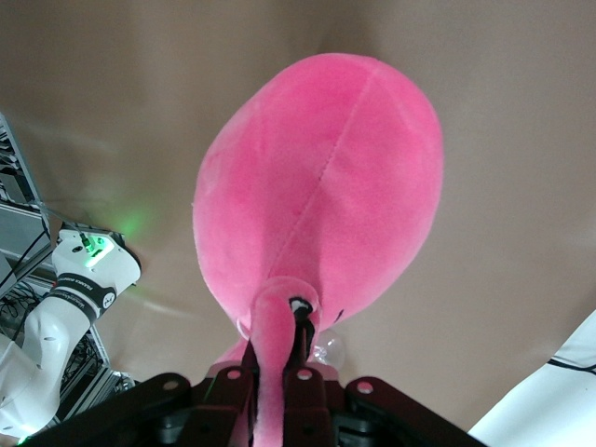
- Depth to point (70, 102), please. Tell me briefly.
- 64.7 cm.
- Assess if point (318, 382) is at a larger distance from the camera than point (464, 383). (Y/N)
- N
- I'd like the distance from the camera to point (372, 412). Tell me briefly.
- It's about 10.2 cm away.
- what's the real distance point (372, 412) to point (318, 382)
Tell me briefly.
- Somewhere around 2.1 cm.
